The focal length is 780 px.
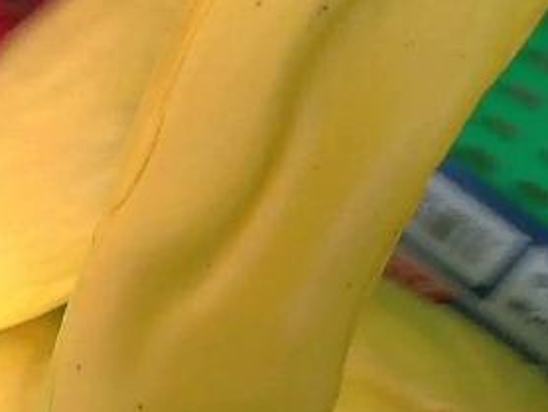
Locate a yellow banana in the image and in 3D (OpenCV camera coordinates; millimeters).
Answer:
[247, 237], at (-3, 3, 77)

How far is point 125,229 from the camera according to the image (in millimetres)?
77

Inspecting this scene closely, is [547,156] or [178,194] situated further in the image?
[547,156]

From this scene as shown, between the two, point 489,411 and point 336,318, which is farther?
point 489,411

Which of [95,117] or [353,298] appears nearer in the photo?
[353,298]

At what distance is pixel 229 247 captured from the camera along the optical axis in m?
0.077

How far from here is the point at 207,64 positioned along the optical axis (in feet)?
0.245

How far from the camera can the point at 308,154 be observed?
0.252 feet

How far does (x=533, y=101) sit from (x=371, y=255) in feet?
0.244

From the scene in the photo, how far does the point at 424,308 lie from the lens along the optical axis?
13.8 centimetres

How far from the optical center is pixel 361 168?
0.078 meters

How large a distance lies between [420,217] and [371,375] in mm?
40

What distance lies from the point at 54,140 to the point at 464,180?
0.248 feet

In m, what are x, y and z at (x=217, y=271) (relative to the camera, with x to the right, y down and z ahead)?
(-0.006, 0.006, 0.077)

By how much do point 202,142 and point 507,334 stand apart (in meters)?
0.098

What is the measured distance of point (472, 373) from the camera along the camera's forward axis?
13.1 cm

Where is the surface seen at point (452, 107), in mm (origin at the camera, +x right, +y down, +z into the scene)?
(17, -10, 81)

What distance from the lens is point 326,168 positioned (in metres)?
0.077
